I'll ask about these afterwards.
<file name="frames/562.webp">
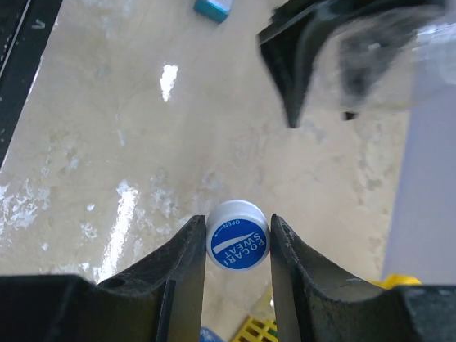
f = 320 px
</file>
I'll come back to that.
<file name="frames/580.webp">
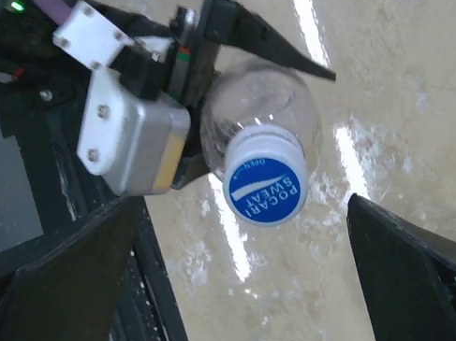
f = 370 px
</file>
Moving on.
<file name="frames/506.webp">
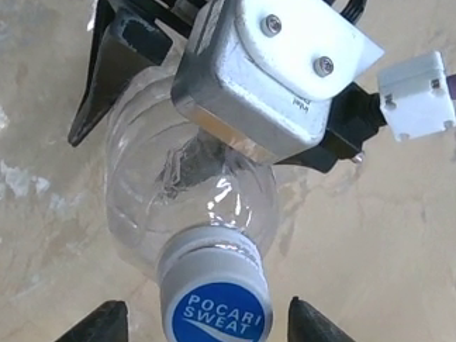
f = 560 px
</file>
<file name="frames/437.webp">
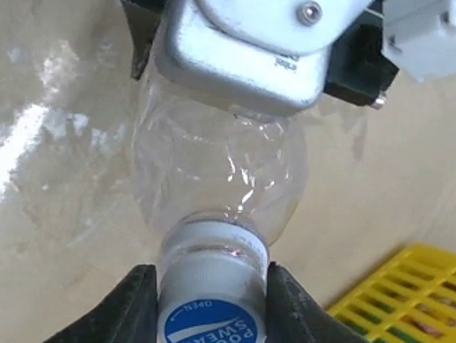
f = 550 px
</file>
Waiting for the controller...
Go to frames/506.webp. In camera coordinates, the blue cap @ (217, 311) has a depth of 0.14 m.
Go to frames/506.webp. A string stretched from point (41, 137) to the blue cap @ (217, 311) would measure 0.26 m.
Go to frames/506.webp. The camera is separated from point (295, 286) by 0.52 m.
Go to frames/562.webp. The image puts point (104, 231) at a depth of 0.44 m.
